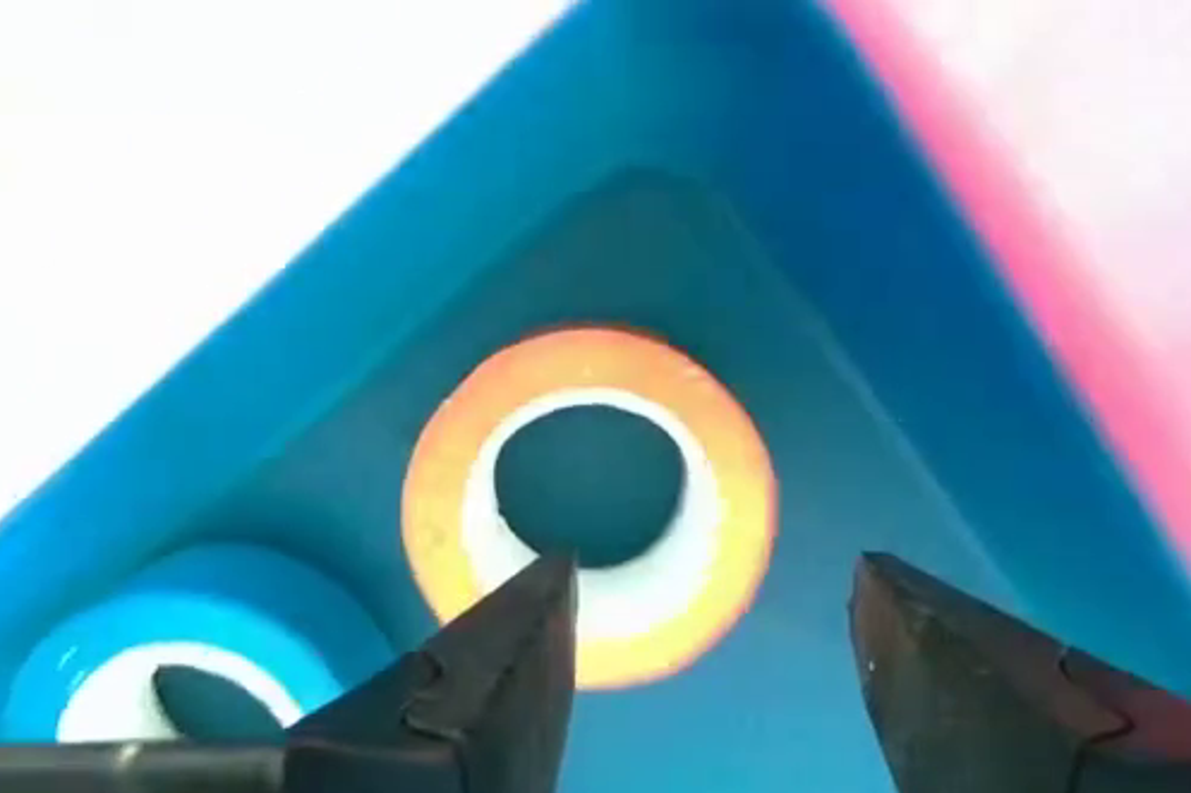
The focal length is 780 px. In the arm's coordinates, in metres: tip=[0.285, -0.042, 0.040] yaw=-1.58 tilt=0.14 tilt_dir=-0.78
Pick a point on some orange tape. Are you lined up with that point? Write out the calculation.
Orange tape: at (590, 501)
Going straight down, the gripper lands at: (665, 477)
Gap right in the image ≈ -0.015 m
Gap up in the image ≈ -0.005 m
Image right, in the arm's axes = (cos(yaw), sin(yaw)) = (cos(-1.58), sin(-1.58)) = (-0.009, -1.000)
Image up, in the arm's axes = (-sin(yaw), cos(yaw)) = (1.000, -0.009)
Move = gap right * image right + gap up * image up = -0.015 * (-0.009, -1.000) + (-0.005) * (1.000, -0.009) = (-0.005, 0.015) m
Target = tip + move = (0.285, -0.042) + (-0.005, 0.015) = (0.280, -0.027) m
Length of the move = sqrt((-0.005)^2 + 0.015^2) = 0.016 m
Lined up (within 0.02 m)? 0.016 < 0.02, so yes
